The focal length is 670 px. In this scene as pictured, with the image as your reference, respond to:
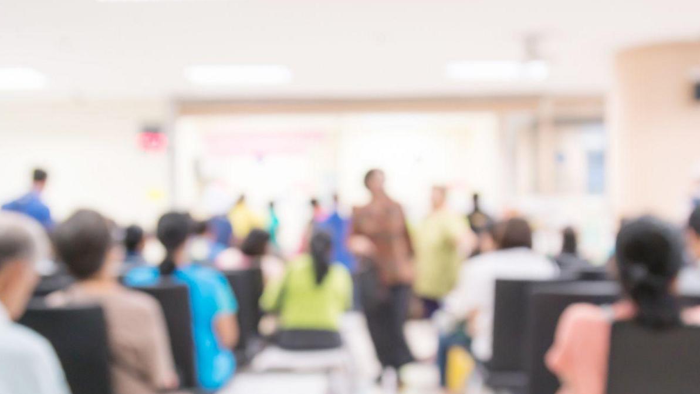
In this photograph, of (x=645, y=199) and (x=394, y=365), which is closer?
(x=394, y=365)

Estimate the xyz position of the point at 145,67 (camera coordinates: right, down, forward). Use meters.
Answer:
(-2.30, -1.46, 7.87)

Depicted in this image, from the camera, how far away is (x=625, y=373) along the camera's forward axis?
4.95 ft

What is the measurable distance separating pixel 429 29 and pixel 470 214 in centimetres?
175

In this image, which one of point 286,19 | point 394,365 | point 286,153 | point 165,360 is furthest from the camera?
point 286,153

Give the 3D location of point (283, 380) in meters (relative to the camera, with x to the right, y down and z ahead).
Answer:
(-0.29, 0.81, 2.95)

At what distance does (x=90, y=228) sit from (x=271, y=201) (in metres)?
6.56

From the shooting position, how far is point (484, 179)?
11.5m

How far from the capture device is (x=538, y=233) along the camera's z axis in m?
6.78

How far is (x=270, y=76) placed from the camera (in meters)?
8.32

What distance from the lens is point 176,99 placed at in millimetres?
9918

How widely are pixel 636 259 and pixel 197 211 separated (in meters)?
9.34

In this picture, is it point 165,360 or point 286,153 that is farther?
point 286,153

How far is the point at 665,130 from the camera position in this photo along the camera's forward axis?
6484 mm

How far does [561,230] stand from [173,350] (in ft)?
14.7

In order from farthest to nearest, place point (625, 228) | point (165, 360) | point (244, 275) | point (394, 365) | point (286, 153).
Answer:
1. point (286, 153)
2. point (394, 365)
3. point (244, 275)
4. point (165, 360)
5. point (625, 228)

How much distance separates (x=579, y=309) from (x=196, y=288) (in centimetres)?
156

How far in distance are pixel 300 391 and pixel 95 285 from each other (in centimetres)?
97

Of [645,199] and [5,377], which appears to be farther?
[645,199]

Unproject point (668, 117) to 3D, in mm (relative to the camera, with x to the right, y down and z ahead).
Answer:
(3208, -798, 6466)

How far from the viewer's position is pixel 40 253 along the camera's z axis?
163 centimetres

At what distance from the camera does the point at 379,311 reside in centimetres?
471

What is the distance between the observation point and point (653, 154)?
21.5ft
